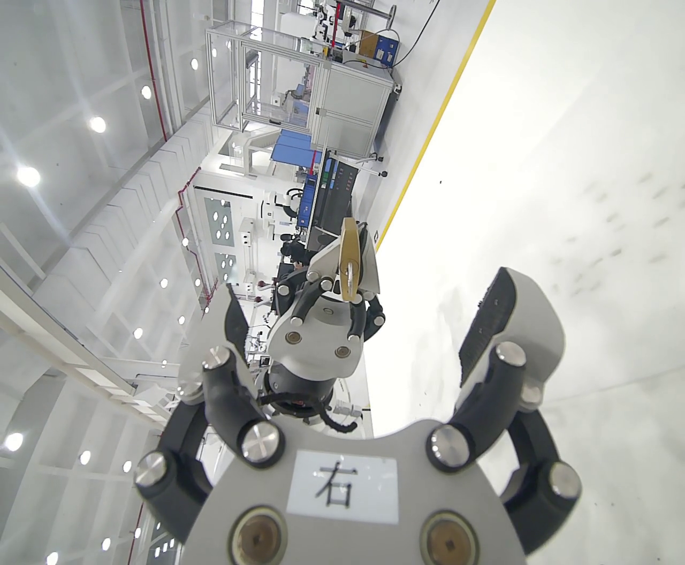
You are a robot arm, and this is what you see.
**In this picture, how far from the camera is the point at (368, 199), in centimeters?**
Maybe 322.6 cm.

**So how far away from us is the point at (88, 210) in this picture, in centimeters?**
About 319.1 cm from the camera.

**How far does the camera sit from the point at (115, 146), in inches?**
Maybe 136.0 in.

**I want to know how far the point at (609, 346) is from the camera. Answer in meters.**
About 0.155 m.

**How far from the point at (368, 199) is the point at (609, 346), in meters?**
3.218 m

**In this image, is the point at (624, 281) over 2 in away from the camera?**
yes

